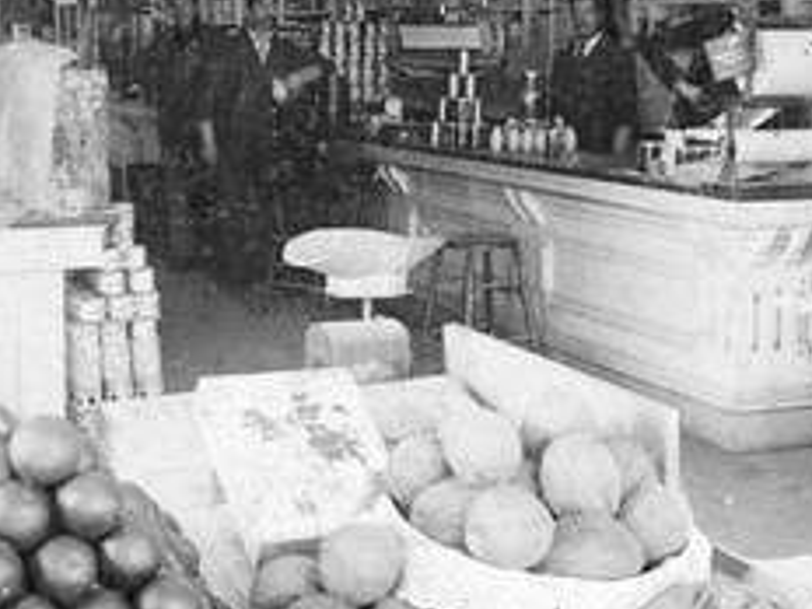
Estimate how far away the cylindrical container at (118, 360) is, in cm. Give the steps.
Endpoints: (115, 321), (118, 399)
Physical span ≈ 25.5 cm
Apparent span = √((118 - 115)² + (399 - 321)²) = 78 px
Focal length ≈ 1570 px
Depth = focal length · physical span / apparent span = 1570 · 25.5 / 78 = 513.3 cm
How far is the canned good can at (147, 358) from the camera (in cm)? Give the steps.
Endpoints: (143, 319), (149, 397)
Physical span ≈ 25.9 cm
Apparent span = √((149 - 143)² + (397 - 319)²) = 78 px
Depth = focal length · physical span / apparent span = 1570 · 25.9 / 78 = 521.3 cm
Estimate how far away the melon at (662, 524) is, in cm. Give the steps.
Endpoints: (639, 488), (677, 555)
Physical span ≈ 11.6 cm
Apparent span = √((677 - 639)² + (555 - 488)²) = 77 px
Depth = focal length · physical span / apparent span = 1570 · 11.6 / 77 = 236.5 cm
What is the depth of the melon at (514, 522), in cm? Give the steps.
Endpoints: (463, 528), (555, 528)
Physical span ≈ 13.4 cm
Apparent span = 555 - 463 = 92 px
Depth = focal length · physical span / apparent span = 1570 · 13.4 / 92 = 228.7 cm
